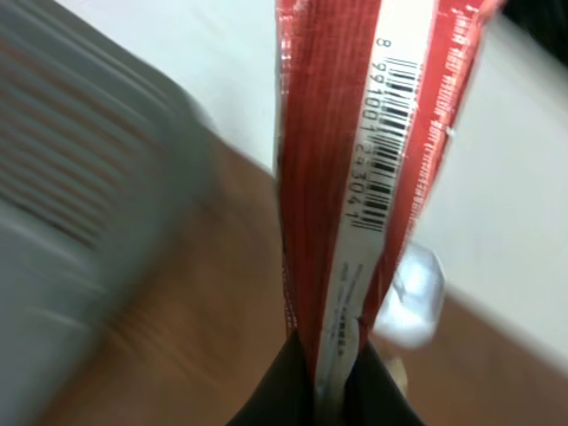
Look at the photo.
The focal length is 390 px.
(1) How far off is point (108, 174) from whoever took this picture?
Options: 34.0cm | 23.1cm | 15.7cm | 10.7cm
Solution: 34.0cm
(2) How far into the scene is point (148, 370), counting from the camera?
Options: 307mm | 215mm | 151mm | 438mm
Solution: 438mm
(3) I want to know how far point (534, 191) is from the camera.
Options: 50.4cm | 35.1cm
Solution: 50.4cm
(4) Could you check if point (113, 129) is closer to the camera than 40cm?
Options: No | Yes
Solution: Yes
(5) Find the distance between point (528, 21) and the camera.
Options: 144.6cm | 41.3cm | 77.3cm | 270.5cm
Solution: 41.3cm
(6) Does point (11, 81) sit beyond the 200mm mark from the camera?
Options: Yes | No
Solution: Yes
